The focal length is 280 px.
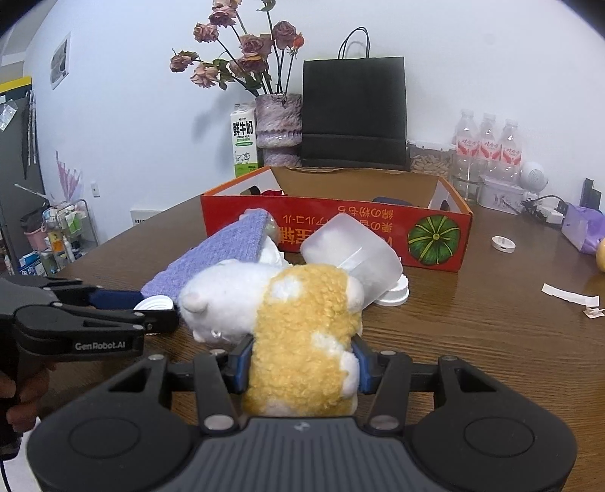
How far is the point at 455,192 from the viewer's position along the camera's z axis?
33.0 centimetres

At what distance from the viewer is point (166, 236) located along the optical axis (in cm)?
42.2

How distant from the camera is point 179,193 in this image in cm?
103.5

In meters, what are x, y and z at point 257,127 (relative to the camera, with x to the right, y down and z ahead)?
(-0.122, -0.388, 0.672)

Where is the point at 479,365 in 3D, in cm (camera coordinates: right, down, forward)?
(13.5, 7.0, 17.6)

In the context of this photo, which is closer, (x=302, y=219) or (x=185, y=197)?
(x=302, y=219)

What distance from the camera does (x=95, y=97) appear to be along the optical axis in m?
0.95

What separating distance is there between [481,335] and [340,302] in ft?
0.52

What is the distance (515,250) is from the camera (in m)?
0.34

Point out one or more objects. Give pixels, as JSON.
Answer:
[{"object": "clear plastic container", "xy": [354, 251]}]

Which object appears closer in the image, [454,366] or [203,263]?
[454,366]

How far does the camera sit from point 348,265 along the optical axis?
0.21 meters

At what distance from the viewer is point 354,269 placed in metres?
0.21

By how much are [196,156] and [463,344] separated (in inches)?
40.04

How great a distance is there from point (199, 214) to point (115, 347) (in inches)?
16.69

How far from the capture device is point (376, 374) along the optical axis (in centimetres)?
9.2

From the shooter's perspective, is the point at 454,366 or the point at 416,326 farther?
the point at 416,326

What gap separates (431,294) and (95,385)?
1.038ft
